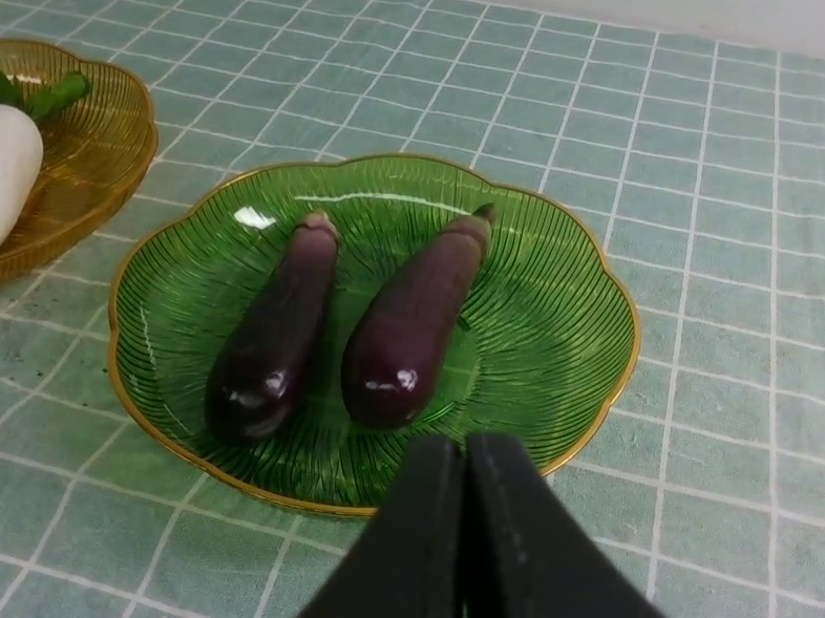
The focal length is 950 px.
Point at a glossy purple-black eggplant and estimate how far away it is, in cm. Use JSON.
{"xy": [266, 359], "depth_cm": 42.3}
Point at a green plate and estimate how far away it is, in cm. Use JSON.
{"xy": [545, 343], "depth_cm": 49.4}
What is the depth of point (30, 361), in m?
0.463
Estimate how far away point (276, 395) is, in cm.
41.8
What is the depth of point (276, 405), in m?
0.418
